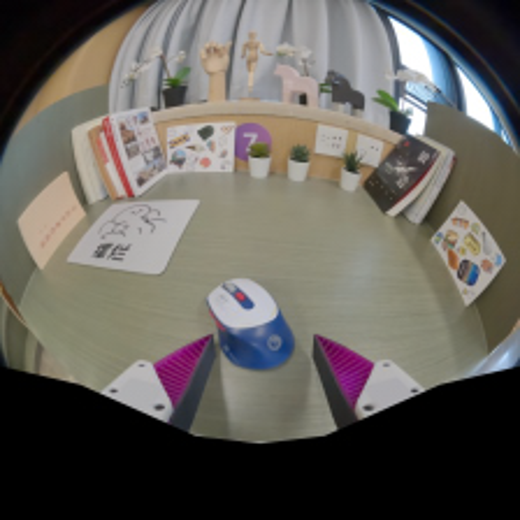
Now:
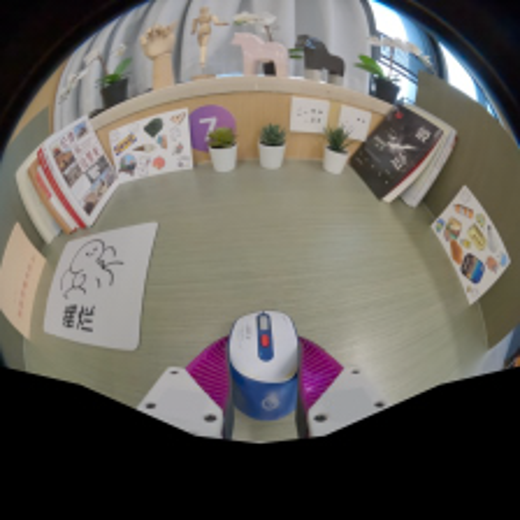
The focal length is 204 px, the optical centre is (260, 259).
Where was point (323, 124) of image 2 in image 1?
[342, 149]
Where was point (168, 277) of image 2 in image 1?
[201, 233]
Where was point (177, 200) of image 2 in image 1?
[217, 190]
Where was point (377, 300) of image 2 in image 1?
[369, 275]
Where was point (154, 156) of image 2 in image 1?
[202, 156]
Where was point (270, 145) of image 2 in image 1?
[297, 160]
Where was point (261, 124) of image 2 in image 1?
[291, 144]
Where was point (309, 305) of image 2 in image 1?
[310, 265]
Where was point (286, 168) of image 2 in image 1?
[309, 183]
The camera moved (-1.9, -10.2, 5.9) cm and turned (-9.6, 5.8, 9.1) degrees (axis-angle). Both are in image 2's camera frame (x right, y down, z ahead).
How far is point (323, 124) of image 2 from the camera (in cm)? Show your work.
Same point in image 1: (342, 149)
Lens distortion: too large to triangulate
Depth ≈ 37.3 cm
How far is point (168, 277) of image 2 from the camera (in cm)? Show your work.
Same point in image 1: (201, 233)
Lens distortion: too large to triangulate
Depth ≈ 24.7 cm
